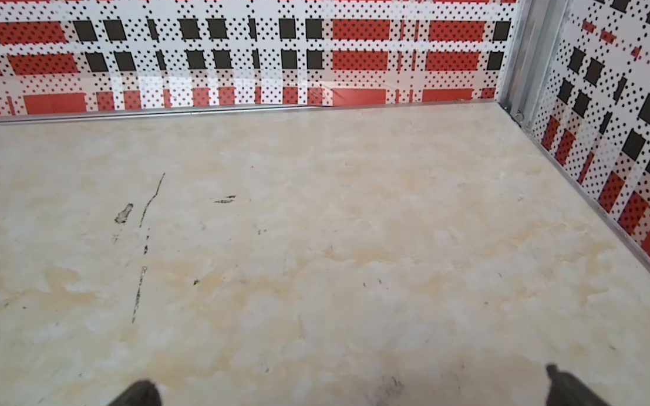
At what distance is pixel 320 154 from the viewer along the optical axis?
1.330 ft

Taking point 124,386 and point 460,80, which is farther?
point 460,80

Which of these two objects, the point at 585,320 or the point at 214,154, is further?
the point at 214,154

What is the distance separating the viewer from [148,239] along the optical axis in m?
0.31

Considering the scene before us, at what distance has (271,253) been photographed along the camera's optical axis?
0.30 meters

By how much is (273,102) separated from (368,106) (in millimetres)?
120

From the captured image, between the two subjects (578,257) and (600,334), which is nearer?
(600,334)

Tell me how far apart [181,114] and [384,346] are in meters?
0.38

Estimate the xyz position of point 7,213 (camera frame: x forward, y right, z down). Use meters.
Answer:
(0.344, -0.262, 0.007)

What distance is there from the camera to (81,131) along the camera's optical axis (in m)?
0.47

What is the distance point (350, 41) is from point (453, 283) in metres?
0.30

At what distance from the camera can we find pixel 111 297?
0.889 ft

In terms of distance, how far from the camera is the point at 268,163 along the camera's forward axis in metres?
0.40

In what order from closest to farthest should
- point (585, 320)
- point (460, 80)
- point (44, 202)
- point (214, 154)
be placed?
point (585, 320) → point (44, 202) → point (214, 154) → point (460, 80)

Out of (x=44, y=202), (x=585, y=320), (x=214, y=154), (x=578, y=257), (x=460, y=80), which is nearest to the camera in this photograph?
(x=585, y=320)

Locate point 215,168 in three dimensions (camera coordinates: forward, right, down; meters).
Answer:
(0.390, -0.105, -0.032)

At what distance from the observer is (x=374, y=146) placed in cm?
41.3

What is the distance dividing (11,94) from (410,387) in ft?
1.71

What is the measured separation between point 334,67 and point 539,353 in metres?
0.36

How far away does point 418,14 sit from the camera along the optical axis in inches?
17.47

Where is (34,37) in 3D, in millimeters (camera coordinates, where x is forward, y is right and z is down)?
(436, -311, -168)

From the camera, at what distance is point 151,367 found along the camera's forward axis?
0.23 m

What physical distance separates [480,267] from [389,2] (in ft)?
0.99
